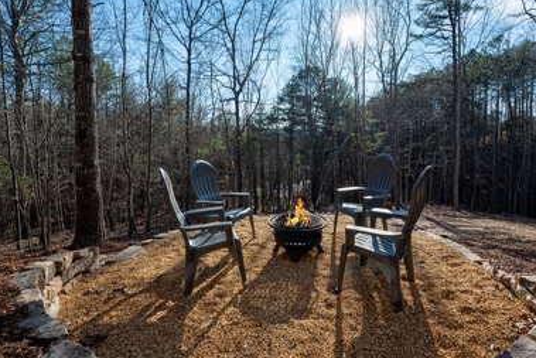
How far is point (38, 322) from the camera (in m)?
1.643
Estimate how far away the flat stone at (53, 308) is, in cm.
202.1
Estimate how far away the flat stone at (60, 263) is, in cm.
241.6
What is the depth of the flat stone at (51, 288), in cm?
220.0
